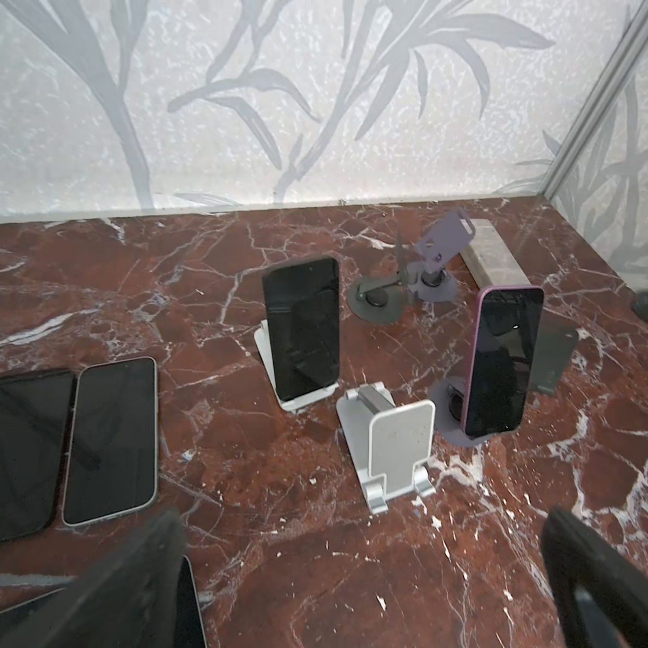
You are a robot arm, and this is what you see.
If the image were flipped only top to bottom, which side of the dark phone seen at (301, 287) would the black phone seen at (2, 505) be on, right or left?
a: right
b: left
b: left

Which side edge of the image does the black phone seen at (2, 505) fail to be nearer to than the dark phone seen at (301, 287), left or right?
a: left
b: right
b: right

